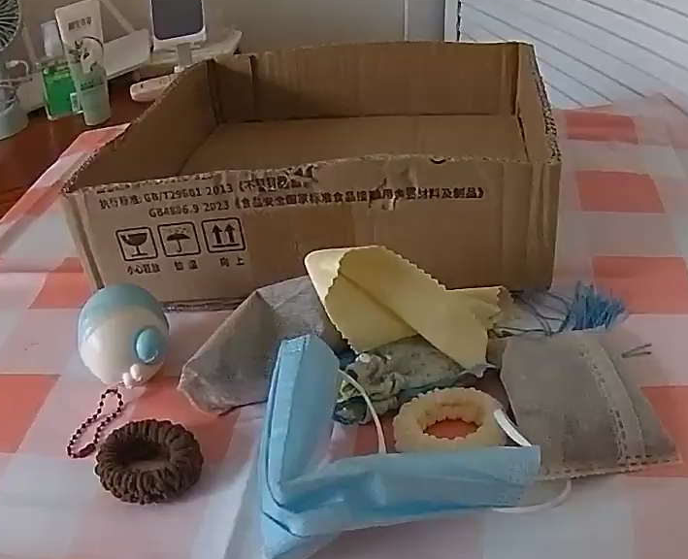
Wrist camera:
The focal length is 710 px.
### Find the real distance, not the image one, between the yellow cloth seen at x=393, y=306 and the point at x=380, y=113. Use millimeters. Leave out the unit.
301

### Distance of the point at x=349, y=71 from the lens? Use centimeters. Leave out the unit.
55.0

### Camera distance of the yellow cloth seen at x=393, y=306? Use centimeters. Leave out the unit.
29.9

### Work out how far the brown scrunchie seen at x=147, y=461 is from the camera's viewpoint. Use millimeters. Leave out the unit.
293

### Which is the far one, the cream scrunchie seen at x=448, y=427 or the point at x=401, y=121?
point at x=401, y=121

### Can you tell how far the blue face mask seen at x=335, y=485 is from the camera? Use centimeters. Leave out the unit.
21.5

